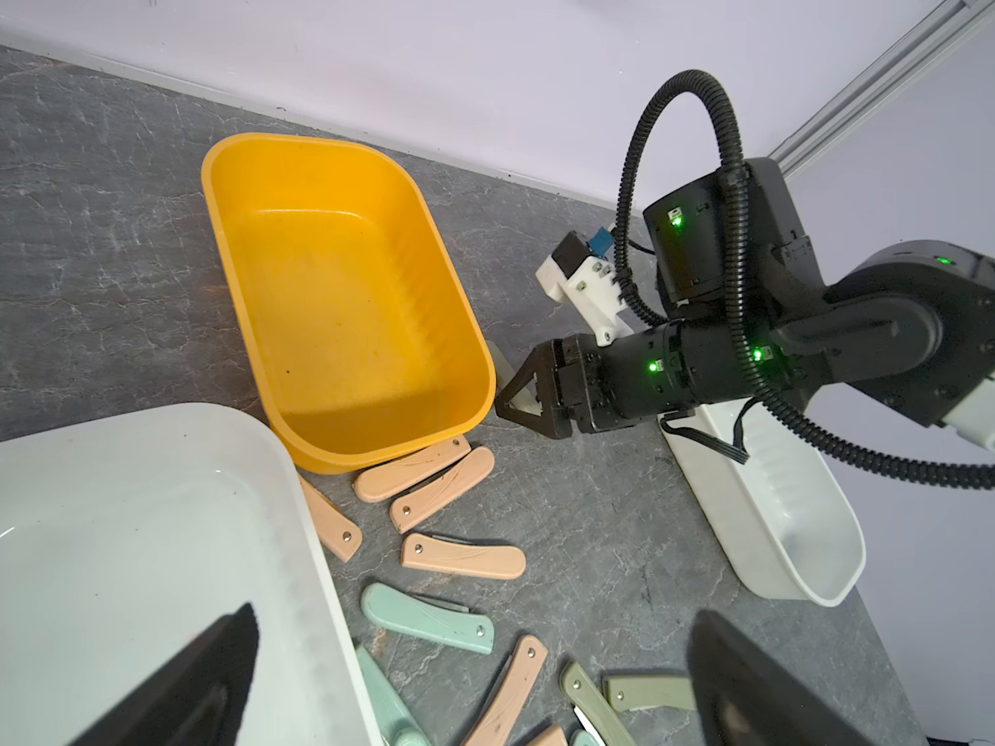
Right or left: which way to slide the gripper toward the yellow tub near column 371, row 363? For the yellow tub, it's left.
Before grasping the teal knife near column 433, row 620, does the gripper need to go left? (Y/N) Y
Distance from the jaw tips to the yellow tub along the approach axis (meters)? 0.271 m from the fingertips.
